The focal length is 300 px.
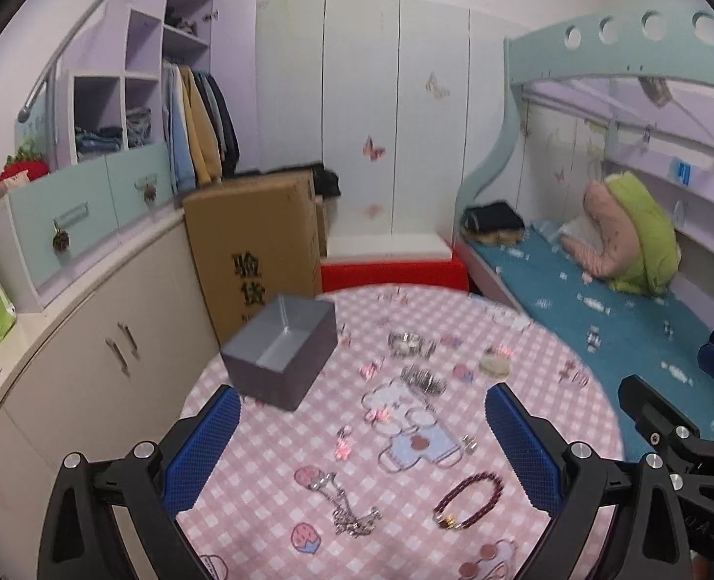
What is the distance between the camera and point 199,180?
1.025 m

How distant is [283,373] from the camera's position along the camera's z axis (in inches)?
11.63

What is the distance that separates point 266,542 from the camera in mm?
189

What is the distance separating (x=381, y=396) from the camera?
0.347 metres

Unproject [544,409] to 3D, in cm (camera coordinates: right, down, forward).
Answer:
(23.2, 14.7, 30.2)

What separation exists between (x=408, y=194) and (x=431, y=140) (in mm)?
347

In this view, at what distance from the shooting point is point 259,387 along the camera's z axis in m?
0.323

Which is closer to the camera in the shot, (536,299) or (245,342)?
(245,342)

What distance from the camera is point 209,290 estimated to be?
1.090 m

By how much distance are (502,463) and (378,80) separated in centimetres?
168.3

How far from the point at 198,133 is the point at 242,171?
0.476m

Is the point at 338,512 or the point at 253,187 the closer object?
the point at 338,512

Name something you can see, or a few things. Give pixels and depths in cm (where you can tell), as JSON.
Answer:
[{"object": "desk", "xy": [266, 503], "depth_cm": 22.6}, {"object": "pink checked tablecloth", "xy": [403, 552], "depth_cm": 18.2}, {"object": "thin silver chain necklace", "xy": [347, 505]}]

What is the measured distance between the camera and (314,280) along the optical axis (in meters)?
1.157

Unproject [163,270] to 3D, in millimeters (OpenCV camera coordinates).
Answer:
(-634, -71, 843)

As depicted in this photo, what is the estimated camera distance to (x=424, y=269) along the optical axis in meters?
1.477

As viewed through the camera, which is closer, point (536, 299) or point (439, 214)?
point (536, 299)

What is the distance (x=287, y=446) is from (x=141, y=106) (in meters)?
1.302
